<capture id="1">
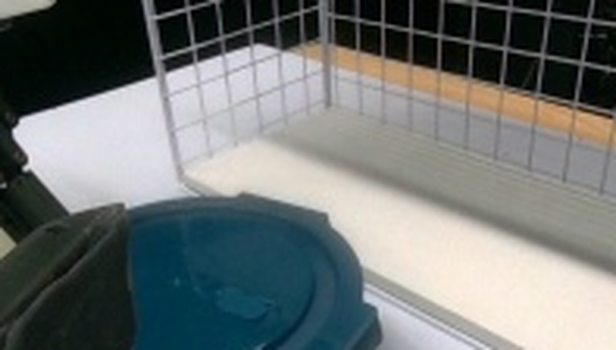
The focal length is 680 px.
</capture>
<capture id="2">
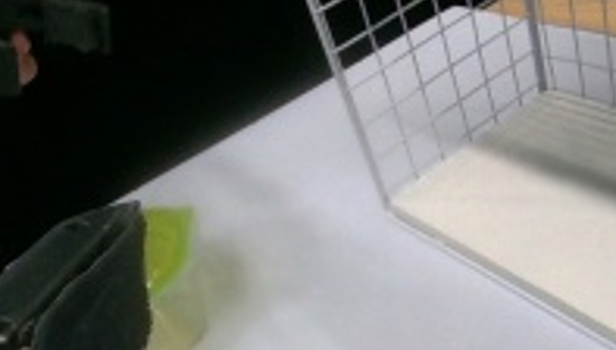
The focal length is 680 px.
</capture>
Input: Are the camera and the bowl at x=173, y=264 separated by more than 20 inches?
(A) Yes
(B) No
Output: (B) No
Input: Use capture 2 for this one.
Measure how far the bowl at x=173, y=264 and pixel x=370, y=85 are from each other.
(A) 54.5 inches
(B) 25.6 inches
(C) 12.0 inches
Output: (C) 12.0 inches
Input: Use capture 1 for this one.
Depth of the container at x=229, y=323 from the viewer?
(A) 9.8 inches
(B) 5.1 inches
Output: (A) 9.8 inches
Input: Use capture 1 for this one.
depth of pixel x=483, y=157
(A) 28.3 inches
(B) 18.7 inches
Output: (B) 18.7 inches
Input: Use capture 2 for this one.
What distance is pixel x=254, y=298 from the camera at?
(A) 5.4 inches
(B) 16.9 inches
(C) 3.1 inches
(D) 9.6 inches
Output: (B) 16.9 inches
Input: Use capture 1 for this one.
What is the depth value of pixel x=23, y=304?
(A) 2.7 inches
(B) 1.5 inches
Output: (A) 2.7 inches
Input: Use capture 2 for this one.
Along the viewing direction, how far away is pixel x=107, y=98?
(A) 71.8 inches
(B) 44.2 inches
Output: (B) 44.2 inches
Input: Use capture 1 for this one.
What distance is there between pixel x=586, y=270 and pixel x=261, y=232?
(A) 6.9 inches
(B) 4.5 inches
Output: (A) 6.9 inches
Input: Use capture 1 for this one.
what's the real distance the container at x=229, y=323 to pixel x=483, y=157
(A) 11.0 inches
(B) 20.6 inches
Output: (A) 11.0 inches
